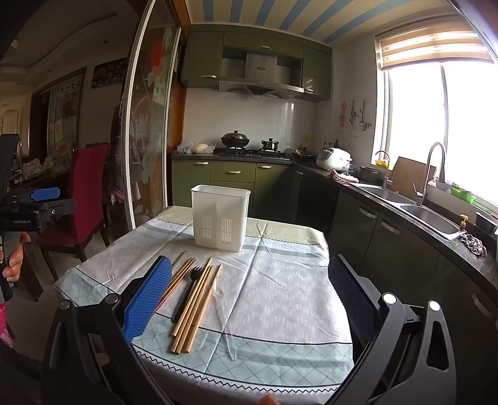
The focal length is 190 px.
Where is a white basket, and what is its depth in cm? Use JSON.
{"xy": [220, 208], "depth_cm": 46.1}
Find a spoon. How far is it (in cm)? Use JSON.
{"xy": [196, 272], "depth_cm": 39.9}
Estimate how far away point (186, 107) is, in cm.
211.4
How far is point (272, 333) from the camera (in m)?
0.273
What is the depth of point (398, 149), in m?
1.233
